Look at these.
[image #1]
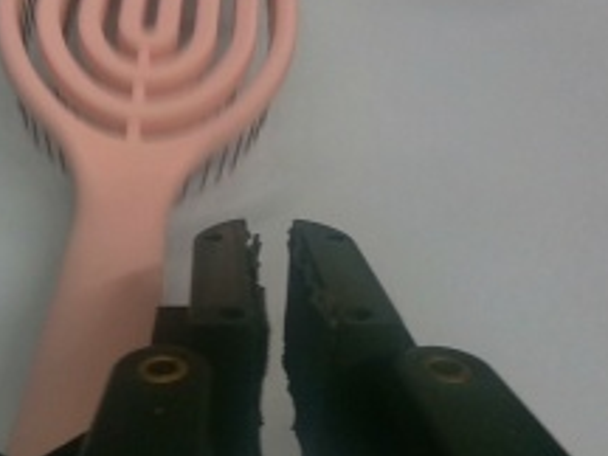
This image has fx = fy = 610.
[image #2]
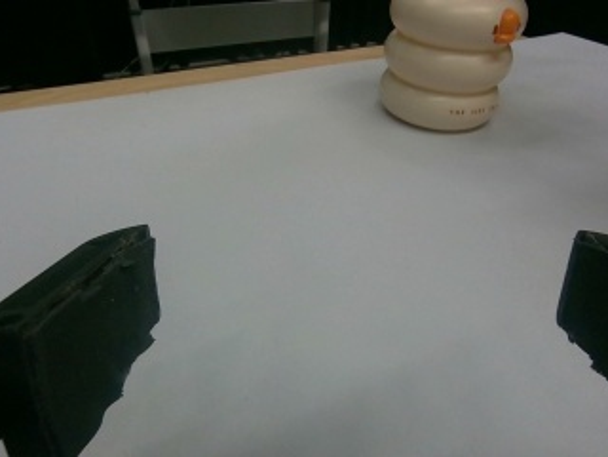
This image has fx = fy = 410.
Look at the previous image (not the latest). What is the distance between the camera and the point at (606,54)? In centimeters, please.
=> From where the picture was taken, the point at (606,54) is about 23.6 centimeters away.
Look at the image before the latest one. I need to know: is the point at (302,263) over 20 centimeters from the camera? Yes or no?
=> no
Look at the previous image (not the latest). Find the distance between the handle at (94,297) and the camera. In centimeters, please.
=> The handle at (94,297) has a depth from the camera of 11.2 centimeters.
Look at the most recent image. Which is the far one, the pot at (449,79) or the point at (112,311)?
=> Between the point at (112,311) and the pot at (449,79), the one that lies farther from the camera is the pot at (449,79).
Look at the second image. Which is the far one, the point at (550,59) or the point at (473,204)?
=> Comparing the point at (550,59) with the point at (473,204), the object at greater depth is the point at (550,59).
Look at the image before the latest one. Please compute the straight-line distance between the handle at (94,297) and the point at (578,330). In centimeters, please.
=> Measured in 3D, the distance from the handle at (94,297) to the point at (578,330) is 12.6 centimeters.
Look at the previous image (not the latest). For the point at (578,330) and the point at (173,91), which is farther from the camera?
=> Ranking the point at (578,330) and the point at (173,91) by depth, the farther comes out as the point at (578,330).
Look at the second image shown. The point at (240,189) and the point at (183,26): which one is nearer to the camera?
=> From the camera's viewpoint, the closer of the point at (240,189) and the point at (183,26) is the point at (240,189).
